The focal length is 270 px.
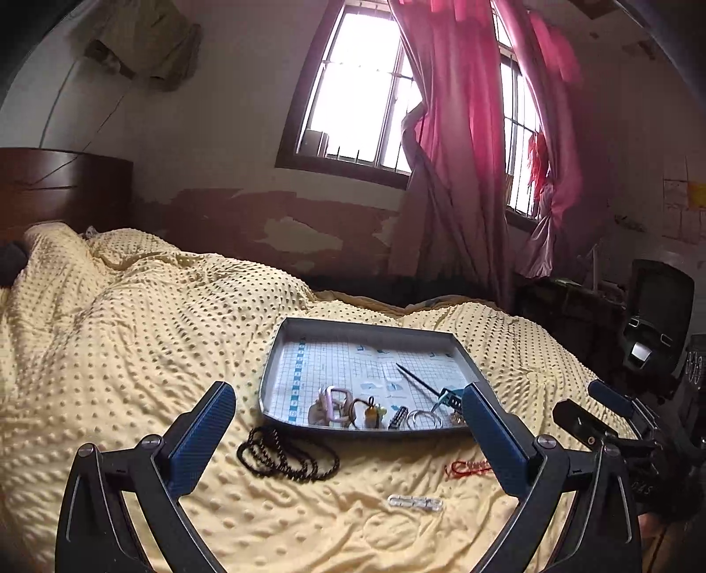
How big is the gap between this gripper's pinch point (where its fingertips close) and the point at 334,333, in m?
0.388

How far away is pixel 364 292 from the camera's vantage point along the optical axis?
128.9 centimetres

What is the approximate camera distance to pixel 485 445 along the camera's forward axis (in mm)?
84

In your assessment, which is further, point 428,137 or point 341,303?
point 428,137

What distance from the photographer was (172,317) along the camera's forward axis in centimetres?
43.7

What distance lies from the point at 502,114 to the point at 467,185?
0.472 m

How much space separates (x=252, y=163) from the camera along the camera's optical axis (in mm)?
1133

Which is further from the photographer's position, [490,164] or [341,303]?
[490,164]

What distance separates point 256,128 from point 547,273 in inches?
64.49

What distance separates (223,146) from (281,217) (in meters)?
0.513

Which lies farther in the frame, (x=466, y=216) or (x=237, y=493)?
(x=466, y=216)

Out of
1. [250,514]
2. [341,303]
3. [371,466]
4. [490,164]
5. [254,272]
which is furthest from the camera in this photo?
[490,164]

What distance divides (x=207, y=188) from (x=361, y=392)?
4.202ft

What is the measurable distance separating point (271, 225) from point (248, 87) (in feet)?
2.624

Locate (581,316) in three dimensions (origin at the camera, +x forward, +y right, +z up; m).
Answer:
(1.039, 1.222, -0.047)

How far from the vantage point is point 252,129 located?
1.076 meters

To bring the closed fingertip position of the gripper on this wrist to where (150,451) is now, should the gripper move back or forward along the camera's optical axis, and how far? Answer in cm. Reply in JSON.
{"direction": "back", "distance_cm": 7.3}

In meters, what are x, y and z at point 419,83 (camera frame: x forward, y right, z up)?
(1.026, 0.370, 1.176)

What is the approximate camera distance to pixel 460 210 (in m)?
1.167

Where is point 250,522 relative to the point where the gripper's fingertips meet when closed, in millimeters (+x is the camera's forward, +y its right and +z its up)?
(34, -83, -147)

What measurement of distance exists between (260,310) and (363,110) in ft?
4.217

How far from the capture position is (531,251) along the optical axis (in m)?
1.254

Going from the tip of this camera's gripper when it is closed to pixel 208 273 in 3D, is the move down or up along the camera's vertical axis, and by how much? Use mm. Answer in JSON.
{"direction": "up", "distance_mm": 124}

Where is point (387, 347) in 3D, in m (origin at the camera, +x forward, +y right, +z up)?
(0.522, 0.074, -0.079)

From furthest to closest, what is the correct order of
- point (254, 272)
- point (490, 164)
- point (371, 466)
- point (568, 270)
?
point (568, 270)
point (490, 164)
point (254, 272)
point (371, 466)

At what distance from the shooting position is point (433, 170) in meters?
1.180

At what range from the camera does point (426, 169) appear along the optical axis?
3.882 feet
